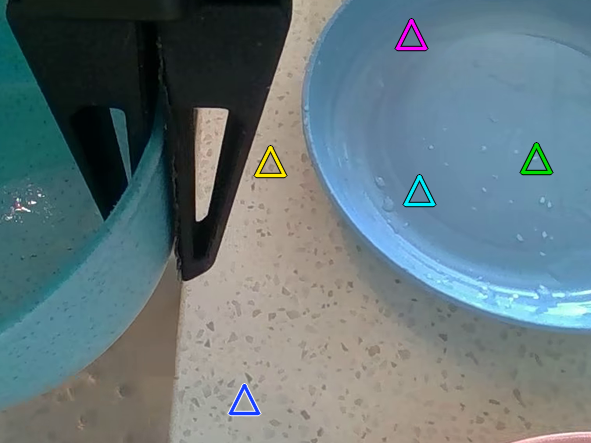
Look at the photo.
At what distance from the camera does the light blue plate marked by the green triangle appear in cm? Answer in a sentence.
Its depth is about 25.7 centimeters.
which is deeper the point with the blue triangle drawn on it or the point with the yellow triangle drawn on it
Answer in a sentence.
The more distant is the point with the yellow triangle drawn on it.
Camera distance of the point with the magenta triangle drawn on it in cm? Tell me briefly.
27.3 centimeters, roughly.
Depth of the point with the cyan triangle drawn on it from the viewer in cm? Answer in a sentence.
It's about 24.9 centimeters away.
